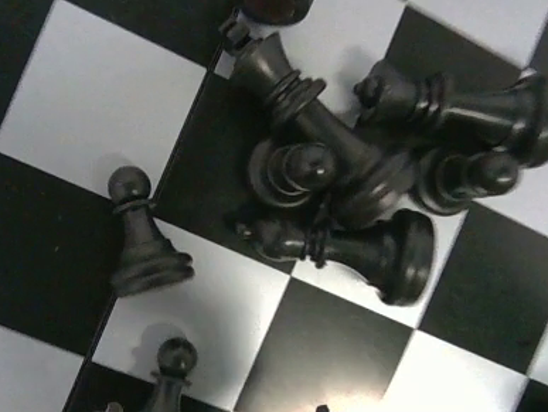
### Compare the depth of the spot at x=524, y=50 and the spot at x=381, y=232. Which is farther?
the spot at x=524, y=50

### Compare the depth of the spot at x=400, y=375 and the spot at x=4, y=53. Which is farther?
the spot at x=400, y=375

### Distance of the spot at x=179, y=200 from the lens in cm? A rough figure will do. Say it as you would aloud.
eleven centimetres

